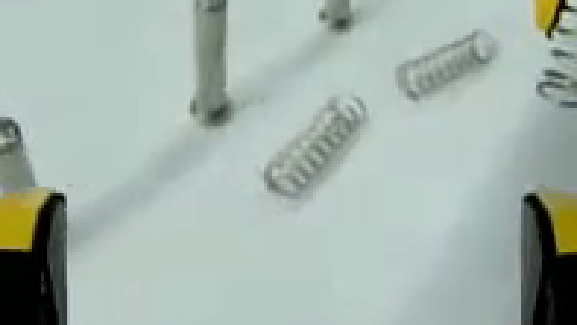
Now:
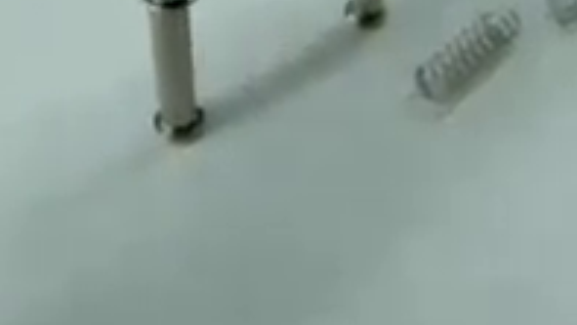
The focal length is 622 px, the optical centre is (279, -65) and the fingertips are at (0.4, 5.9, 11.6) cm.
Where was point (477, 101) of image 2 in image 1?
[333, 188]
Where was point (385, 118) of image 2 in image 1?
[239, 215]
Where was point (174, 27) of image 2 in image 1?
[9, 169]
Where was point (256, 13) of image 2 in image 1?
[101, 124]
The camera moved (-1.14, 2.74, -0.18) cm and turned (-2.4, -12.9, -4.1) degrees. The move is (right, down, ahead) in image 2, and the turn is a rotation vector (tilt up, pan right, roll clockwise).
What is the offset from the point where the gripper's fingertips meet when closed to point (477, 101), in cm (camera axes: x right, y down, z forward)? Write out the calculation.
Same point in image 1: (333, 188)
Lens distortion: too large to triangulate
Depth ≈ 20.8 cm
Right of the camera ≈ 7.0 cm
Down from the camera ≈ 5.9 cm
From the fingertips = (right, down, depth) - fingertips = (7.0, 5.9, 20.8) - (0.4, 5.9, 11.6) = (6.6, 0.0, 9.2) cm
Between the fingers? no
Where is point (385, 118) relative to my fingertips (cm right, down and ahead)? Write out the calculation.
Same point in image 1: (239, 215)
Lens distortion: too large to triangulate
Depth ≈ 20.1 cm
Right of the camera ≈ 3.5 cm
Down from the camera ≈ 6.2 cm
From the fingertips = (right, down, depth) - fingertips = (3.5, 6.2, 20.1) - (0.4, 5.9, 11.6) = (3.1, 0.3, 8.5) cm
Between the fingers? no
